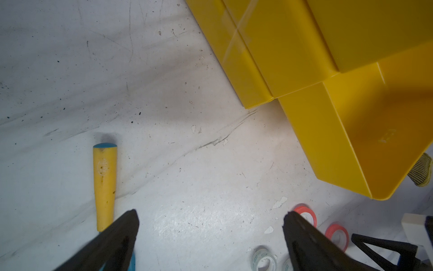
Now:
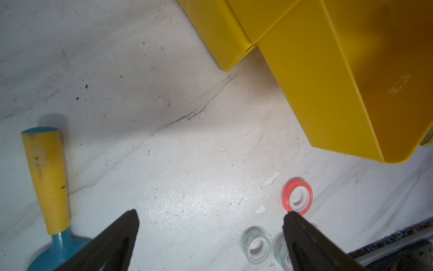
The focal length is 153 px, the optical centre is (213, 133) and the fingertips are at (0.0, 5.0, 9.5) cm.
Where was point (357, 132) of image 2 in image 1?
[351, 173]
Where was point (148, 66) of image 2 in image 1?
[186, 101]
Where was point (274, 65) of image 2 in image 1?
[290, 115]
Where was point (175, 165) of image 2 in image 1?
[200, 183]
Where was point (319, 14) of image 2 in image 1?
[324, 95]
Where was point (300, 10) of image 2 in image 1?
[312, 90]
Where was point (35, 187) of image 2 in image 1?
[95, 190]
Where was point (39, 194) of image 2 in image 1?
[97, 196]
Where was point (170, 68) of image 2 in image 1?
[204, 103]
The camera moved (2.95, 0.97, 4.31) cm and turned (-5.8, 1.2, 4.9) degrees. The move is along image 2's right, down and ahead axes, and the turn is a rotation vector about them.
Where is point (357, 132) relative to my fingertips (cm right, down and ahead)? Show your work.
In image 1: (351, 173)
Lens distortion: small, but non-square pixels can throw off triangulation
Depth ~ 10.8 cm
Right of the camera = (x - centre x) * depth / focal length = (357 - 213) * 10.8 / 153 = 10.2 cm
Down from the camera = (y - centre y) * depth / focal length = (132 - 133) * 10.8 / 153 = -0.1 cm
Offset = (right, down, depth) - fingertips = (10.2, -0.1, 10.8) - (0.0, 5.0, 9.5) = (10.2, -5.1, 1.3) cm
Is that point where the fingertips would close? no
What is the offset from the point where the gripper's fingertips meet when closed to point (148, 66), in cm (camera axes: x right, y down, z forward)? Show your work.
In image 1: (186, 101)
Lens distortion: small
Corrected for the turn = (186, 101) rotated by (5.8, -1.2, -4.9) degrees = (179, 87)
Shift in x = 179 - 148 = 31 px
Pixels from centre = 179 - 213 = -34 px
Depth = (focal length * move right - pixels from centre * move ahead) / shift = (153 * 2.95 - (-34) * 4.31) / 31 = (451.35 - (-146.54)) / 31 = 597.89 / 31 = 19.3 cm
Right of the camera ~ -8.2 cm
Down from the camera ~ -7.9 cm
Offset = (right, down, depth) - fingertips = (-8.2, -7.9, 19.3) - (0.0, 5.0, 9.5) = (-8.2, -12.9, 9.8) cm
Is that point where the fingertips would close? no
